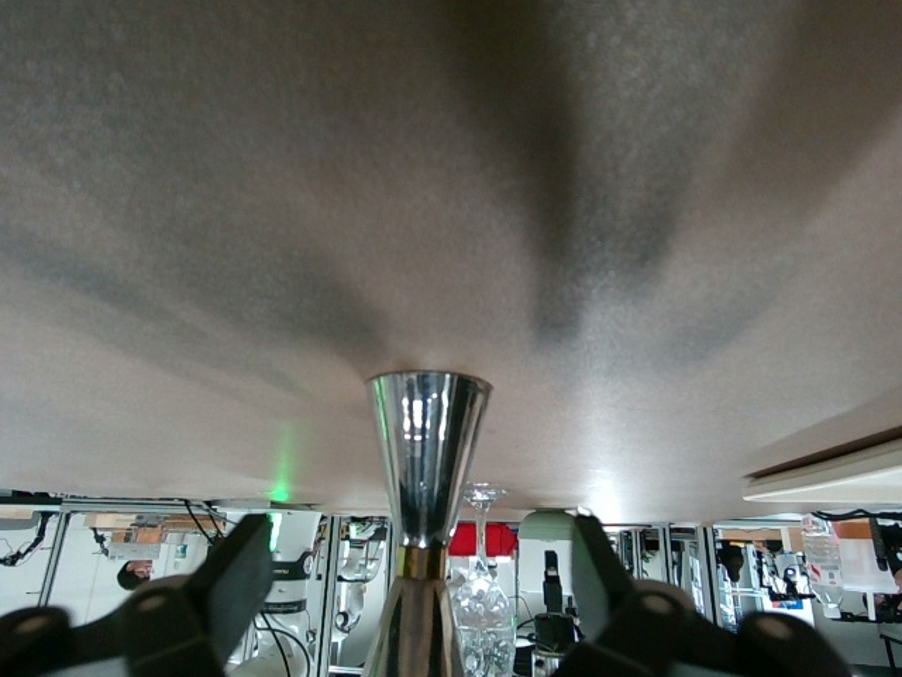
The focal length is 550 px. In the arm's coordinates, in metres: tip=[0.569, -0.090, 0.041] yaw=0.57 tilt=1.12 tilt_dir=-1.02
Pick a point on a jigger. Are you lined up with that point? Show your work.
Jigger: at (427, 412)
Going straight down, the gripper lands at: (421, 548)
Gap right in the image ≈ 0.003 m
Gap up in the image ≈ 0.021 m
Image right, in the arm's axes = (cos(yaw), sin(yaw)) = (cos(0.57), sin(0.57)) = (0.842, 0.540)
Image up, in the arm's axes = (-sin(yaw), cos(yaw)) = (-0.540, 0.842)
Move = gap right × image right + gap up × image up = 0.003 × (0.842, 0.540) + 0.021 × (-0.540, 0.842) = (-0.009, 0.019) m
New position = tip + move = (0.569, -0.090) + (-0.009, 0.019) = (0.560, -0.071) m
Distance to move = √((-0.009)² + 0.019²) = 0.021 m
Lined up (within 0.02 m)? 0.021 ≥ 0.02, so no
